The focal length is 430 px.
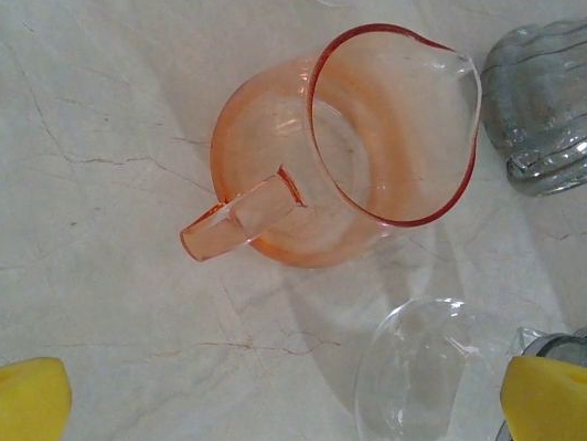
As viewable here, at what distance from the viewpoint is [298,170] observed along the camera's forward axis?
15.5 cm

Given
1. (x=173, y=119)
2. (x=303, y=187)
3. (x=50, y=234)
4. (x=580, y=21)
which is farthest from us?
(x=580, y=21)

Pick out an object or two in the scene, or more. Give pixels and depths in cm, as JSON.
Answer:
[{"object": "orange pitcher", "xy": [343, 144], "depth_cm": 24.7}, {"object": "ribbed grey cup", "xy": [564, 105], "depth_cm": 24.1}]

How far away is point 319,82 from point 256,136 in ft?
0.17

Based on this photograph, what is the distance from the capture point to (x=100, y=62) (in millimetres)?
198

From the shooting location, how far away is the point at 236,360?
0.21 meters

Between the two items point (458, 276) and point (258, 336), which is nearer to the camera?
point (258, 336)

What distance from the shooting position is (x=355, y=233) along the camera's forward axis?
9.26 inches

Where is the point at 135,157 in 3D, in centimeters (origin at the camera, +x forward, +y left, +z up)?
(20.0, 7.4, 2.9)

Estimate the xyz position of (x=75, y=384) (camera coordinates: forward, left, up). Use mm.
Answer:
(181, 93, -69)

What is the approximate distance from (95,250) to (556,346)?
0.19 meters

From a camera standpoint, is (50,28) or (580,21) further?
(580,21)

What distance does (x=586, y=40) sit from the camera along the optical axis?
23.6 centimetres

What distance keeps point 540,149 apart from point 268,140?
0.16 metres

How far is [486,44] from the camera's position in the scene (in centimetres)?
30.4

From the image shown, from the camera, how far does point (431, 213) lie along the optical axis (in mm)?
160

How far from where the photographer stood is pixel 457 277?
0.27 m

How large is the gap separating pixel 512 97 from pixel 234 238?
0.21m
